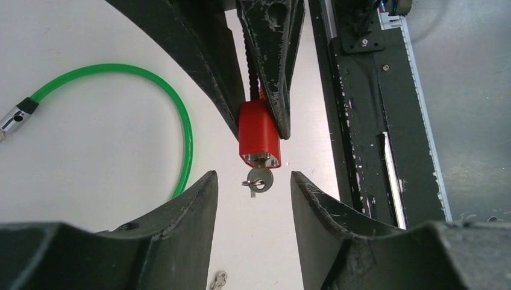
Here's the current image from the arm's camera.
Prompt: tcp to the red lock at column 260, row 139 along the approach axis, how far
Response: 0.5 centimetres

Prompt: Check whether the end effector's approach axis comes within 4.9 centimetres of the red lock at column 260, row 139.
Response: yes

